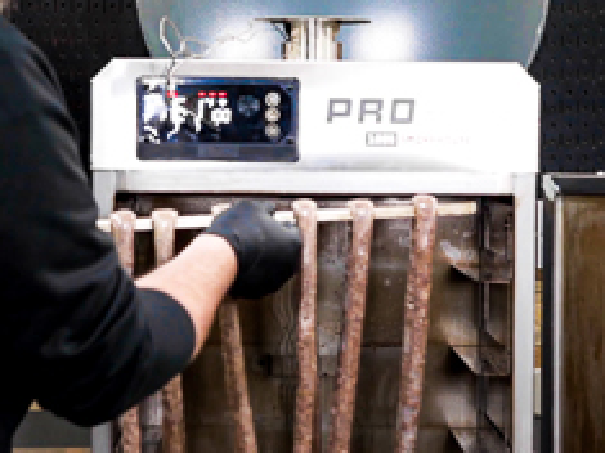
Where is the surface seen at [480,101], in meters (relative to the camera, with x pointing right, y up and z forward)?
(0.28, 0.20, 1.98)

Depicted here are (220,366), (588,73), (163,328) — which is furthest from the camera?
(588,73)

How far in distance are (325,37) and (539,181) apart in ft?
1.52

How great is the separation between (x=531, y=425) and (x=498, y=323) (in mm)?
242

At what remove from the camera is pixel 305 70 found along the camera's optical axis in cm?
199

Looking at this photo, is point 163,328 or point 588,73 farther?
point 588,73

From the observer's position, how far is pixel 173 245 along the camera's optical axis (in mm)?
2060

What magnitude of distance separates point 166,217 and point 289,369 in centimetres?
48

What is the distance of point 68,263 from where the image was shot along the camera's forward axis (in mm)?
1161

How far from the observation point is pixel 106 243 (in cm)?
121

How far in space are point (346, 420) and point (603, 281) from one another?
0.46 meters

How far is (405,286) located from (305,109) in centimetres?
43

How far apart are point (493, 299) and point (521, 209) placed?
0.93ft

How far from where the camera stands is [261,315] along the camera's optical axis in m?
2.30

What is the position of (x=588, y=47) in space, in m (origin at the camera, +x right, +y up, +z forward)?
(0.63, 0.40, 2.78)

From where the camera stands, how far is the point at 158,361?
129cm

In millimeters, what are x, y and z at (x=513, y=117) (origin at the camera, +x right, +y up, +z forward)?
(331, 172, 1982)

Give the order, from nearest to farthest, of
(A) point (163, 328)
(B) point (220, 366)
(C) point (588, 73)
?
(A) point (163, 328), (B) point (220, 366), (C) point (588, 73)

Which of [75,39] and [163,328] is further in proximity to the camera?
[75,39]

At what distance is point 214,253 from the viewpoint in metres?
1.54

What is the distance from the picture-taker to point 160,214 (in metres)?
1.95

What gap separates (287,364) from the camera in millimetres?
2302
